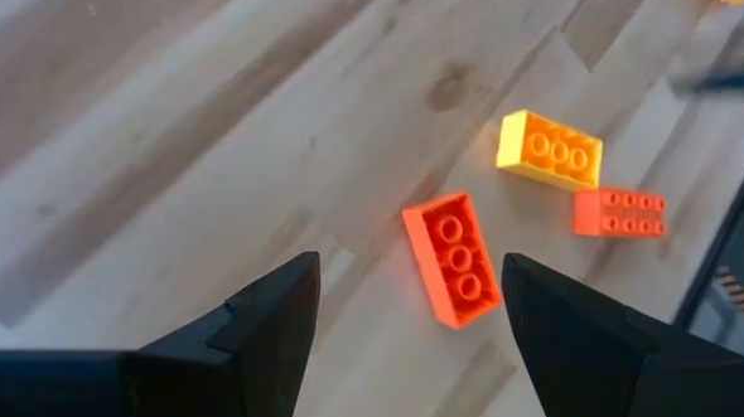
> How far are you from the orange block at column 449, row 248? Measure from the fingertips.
10.5 centimetres.
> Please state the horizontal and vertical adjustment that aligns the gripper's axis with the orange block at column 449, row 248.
Right: 2.5 centimetres, down: 3.9 centimetres.
